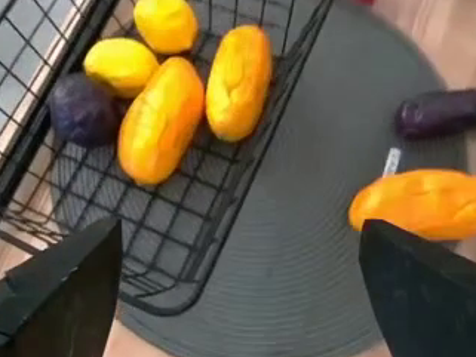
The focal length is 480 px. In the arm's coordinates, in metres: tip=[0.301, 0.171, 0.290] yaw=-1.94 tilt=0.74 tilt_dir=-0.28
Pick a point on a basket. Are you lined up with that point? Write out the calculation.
Basket: at (119, 110)
Going straight down, the gripper lands at: (255, 321)
Offset right in the picture: about -0.111 m
Offset up in the picture: about 0.174 m
Picture right, in the arm's axes = (cos(yaw), sin(yaw)) = (cos(-1.94), sin(-1.94)) = (-0.361, -0.933)
Picture up, in the arm's axes = (-sin(yaw), cos(yaw)) = (0.933, -0.361)
Move = offset right * picture right + offset up * picture up = -0.111 * (-0.361, -0.933) + 0.174 * (0.933, -0.361) = (0.202, 0.041) m
Target = tip + move = (0.301, 0.171) + (0.202, 0.041) = (0.503, 0.212) m
Distance to move = sqrt(0.202^2 + 0.041^2) = 0.206 m
Lined up (within 0.02 m)? 0.206 >= 0.02, so no
